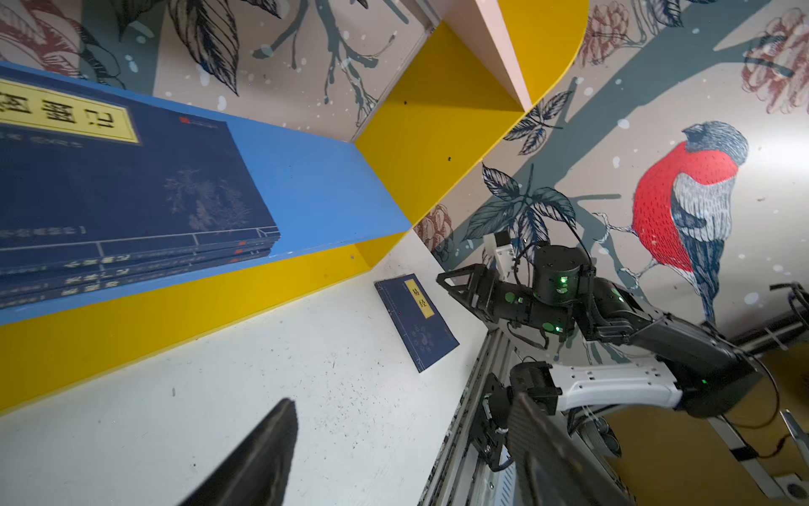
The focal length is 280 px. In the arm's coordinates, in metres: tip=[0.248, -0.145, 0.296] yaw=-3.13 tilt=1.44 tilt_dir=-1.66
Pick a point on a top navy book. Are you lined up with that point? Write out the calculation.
Top navy book: at (119, 171)
Going straight down, the gripper lands: below the picture
Gap right in the picture ~ -0.162 m
Gap up in the picture ~ 0.139 m
Picture right, in the arm's axes = (cos(yaw), sin(yaw)) = (cos(-3.13), sin(-3.13)) = (-1.000, -0.012)
Picture up, in the arm's axes = (-sin(yaw), cos(yaw)) = (0.012, -1.000)
Move = gap right * picture right + gap up * picture up = -0.162 * (-1.000, -0.012) + 0.139 * (0.012, -1.000) = (0.164, -0.137) m
New position = tip + move = (0.248, -0.145) + (0.164, -0.137) = (0.412, -0.282) m
Length of the move = sqrt(0.164**2 + (-0.137)**2) = 0.214 m
Lined up (within 0.02 m)? 0.214 >= 0.02, so no
